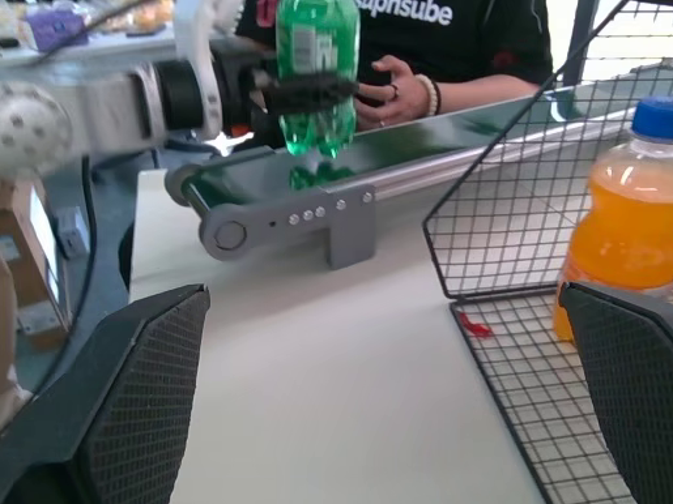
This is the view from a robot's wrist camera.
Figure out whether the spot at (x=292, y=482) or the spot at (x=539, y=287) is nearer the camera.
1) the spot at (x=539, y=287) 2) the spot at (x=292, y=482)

2

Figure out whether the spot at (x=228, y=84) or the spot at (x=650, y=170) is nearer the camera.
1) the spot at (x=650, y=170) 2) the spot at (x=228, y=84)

1

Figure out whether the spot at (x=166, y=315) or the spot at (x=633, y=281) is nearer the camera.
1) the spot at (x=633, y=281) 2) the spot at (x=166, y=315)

2

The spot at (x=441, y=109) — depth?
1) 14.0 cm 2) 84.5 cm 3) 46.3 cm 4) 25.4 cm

2

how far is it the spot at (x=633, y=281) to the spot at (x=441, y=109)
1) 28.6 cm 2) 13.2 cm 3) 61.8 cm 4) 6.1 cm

3

